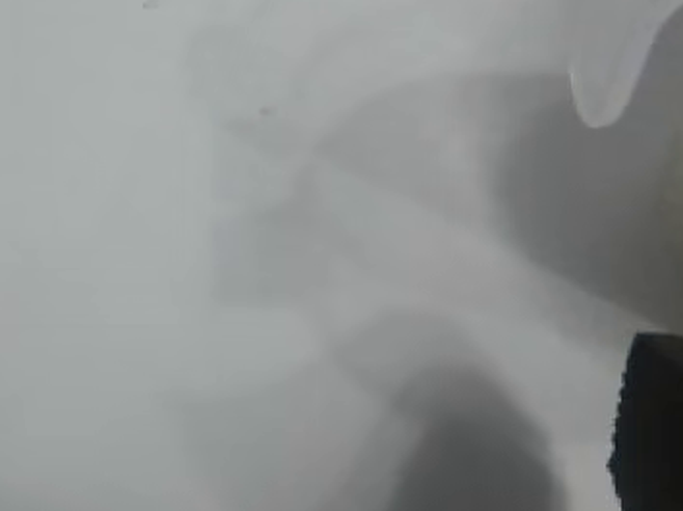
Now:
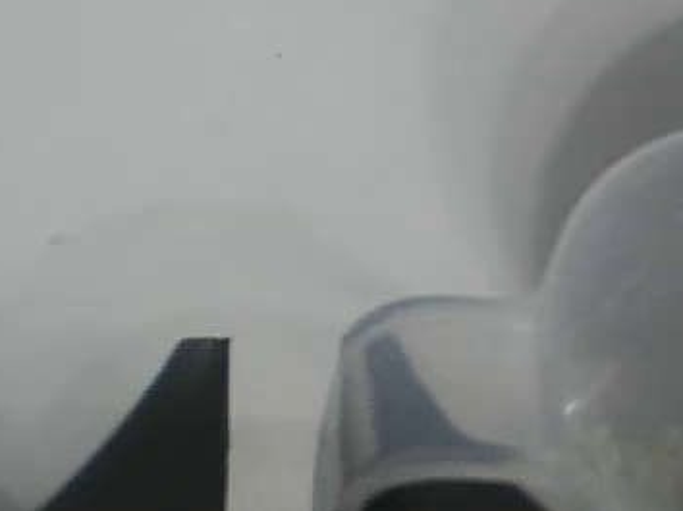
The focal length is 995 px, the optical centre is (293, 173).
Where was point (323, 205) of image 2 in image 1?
out of view
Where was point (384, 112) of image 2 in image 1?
out of view
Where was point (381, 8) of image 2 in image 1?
out of view
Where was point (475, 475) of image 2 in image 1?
on the gripper
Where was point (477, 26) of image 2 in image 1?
out of view
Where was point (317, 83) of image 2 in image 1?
out of view
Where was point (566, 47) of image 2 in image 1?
out of view
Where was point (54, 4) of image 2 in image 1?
out of view
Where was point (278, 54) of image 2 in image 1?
out of view
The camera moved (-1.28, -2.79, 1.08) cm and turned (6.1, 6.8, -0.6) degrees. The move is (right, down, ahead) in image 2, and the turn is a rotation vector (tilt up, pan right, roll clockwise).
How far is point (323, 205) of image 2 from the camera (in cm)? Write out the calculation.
Match in image 1: out of view, so can't triangulate
Estimated depth ≈ 21.0 cm
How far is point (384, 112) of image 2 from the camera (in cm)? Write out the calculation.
Match in image 1: out of view, so can't triangulate
Estimated depth ≈ 22.8 cm
